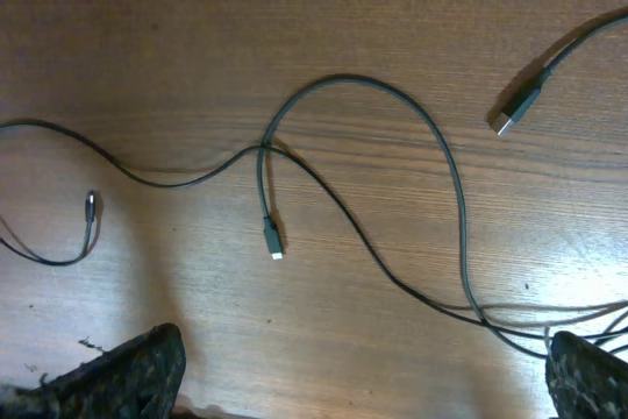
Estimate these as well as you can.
What's the sideways correction so the jaws line up with the small plug near (272, 238), in cm? Format: JSON Use signs: + is right.
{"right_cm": -8.4}
How far does the hand need to go straight ahead to be even with the small plug near (272, 238), in cm? Format: JSON
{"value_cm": 21.3}
